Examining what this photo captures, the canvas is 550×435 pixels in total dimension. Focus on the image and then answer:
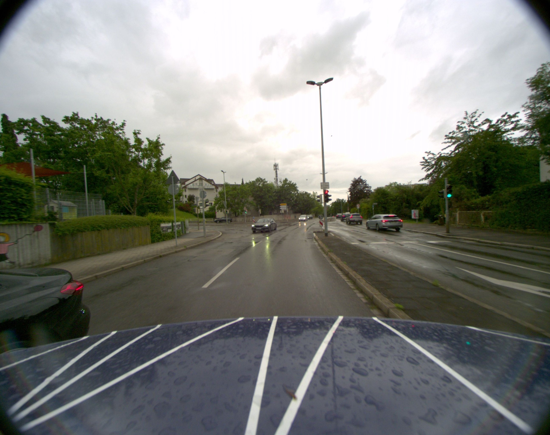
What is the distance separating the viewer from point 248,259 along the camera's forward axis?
772 centimetres

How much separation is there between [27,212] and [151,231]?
17.8 ft

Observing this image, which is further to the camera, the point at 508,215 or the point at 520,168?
the point at 520,168

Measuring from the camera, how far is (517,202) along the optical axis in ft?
36.0

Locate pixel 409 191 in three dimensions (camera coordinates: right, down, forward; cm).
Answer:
(2697, -579, 3916)

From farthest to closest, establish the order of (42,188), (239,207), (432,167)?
(239,207) → (432,167) → (42,188)

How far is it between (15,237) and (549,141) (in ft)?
65.8

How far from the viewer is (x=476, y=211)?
13.8 metres

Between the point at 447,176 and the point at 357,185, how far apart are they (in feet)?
180

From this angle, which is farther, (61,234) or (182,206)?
(182,206)

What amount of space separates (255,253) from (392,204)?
36657 mm

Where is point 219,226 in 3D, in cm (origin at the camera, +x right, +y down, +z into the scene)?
(-1057, 121, 3614)

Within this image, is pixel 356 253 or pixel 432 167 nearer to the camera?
pixel 356 253

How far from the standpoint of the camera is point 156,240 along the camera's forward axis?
12596 mm

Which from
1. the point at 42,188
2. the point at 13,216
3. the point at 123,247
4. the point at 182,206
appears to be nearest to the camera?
the point at 13,216

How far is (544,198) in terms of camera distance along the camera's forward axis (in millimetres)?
9715

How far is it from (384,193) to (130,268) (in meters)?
40.6

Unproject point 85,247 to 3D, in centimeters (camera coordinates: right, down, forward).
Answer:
(-789, 117, 800)

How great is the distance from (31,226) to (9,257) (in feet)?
6.17

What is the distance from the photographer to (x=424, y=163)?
24.0m

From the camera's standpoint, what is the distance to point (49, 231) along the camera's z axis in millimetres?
6808

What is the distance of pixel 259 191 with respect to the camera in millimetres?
60887

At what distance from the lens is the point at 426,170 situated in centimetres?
2360
